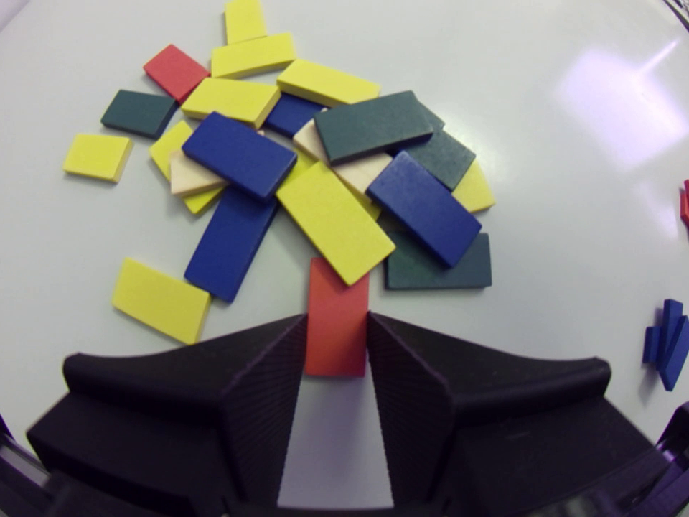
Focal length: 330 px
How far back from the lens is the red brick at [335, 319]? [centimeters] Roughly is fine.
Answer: Approx. 14 cm.
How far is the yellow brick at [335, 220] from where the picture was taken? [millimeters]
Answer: Approx. 113 mm.
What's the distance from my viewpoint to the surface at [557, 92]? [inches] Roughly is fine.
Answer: Approx. 6 in.
